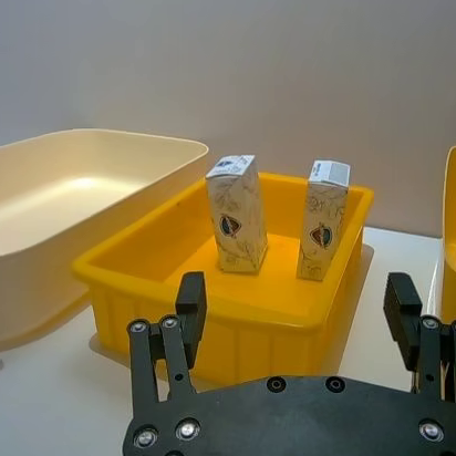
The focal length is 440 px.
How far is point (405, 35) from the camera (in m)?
0.45
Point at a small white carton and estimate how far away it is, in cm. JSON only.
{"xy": [231, 182], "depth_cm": 37.9}
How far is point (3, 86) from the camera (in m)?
0.68
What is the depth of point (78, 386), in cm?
29.1
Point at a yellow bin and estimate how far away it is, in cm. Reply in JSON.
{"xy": [273, 323], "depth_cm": 24.4}
